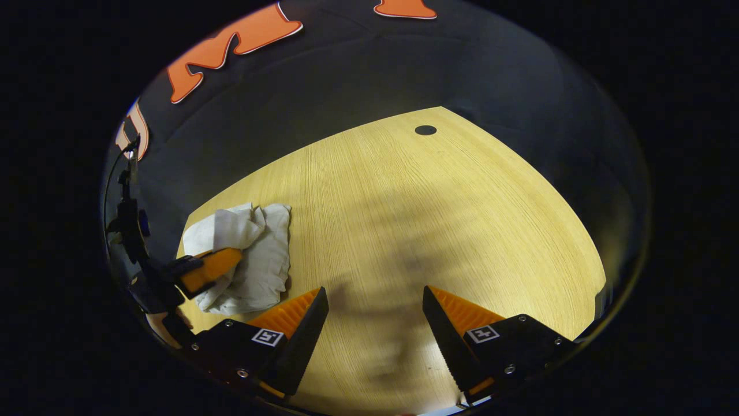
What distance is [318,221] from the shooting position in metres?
0.320

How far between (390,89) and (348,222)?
40.8cm

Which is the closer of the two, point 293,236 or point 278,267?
point 278,267

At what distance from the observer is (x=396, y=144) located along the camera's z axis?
38.4 cm

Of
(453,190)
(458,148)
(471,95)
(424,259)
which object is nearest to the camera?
(424,259)

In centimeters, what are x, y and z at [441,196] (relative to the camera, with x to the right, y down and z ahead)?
(11.2, -2.8, 27.3)

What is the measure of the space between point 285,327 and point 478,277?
21.3 cm

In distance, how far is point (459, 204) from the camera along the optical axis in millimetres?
255

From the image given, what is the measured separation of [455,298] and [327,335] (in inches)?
7.29

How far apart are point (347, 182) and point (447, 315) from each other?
1.022 feet

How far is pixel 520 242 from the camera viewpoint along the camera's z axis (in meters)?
0.189

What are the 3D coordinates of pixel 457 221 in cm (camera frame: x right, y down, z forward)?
(12.3, 1.4, 24.0)

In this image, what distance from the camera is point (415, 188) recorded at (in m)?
0.298

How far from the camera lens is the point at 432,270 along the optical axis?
213 mm

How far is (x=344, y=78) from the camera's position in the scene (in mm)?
330

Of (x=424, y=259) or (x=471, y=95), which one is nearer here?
(x=424, y=259)

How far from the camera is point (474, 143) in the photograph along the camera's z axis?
32.1 centimetres

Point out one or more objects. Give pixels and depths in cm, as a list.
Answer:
- trousers (254,260): 25.6 cm
